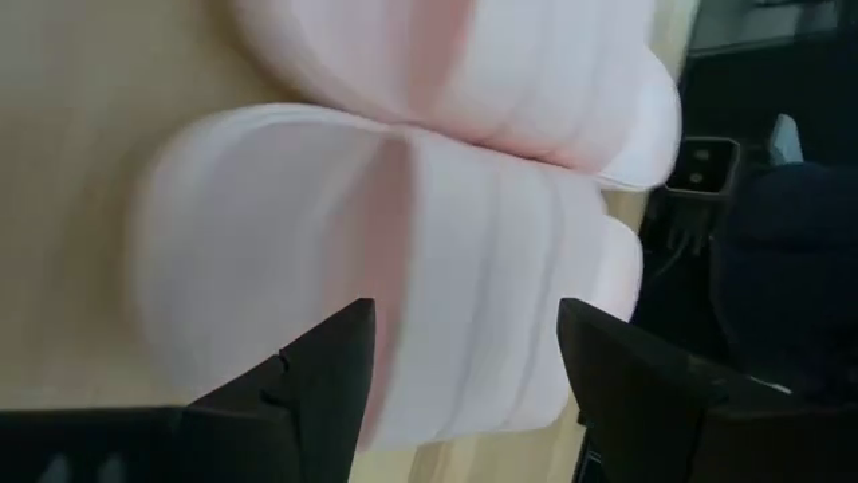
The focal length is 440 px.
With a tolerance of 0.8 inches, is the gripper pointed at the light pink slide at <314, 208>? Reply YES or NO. NO.
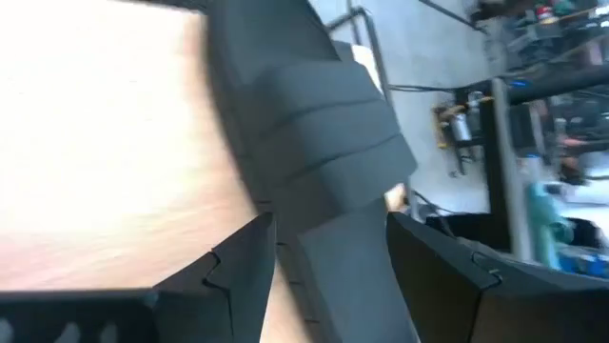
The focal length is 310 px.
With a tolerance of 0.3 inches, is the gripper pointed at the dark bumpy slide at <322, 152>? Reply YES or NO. NO.
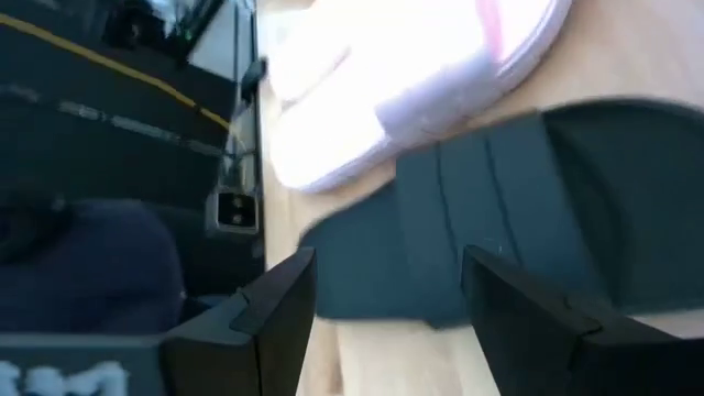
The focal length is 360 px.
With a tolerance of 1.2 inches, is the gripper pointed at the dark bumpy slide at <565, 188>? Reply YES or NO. NO.
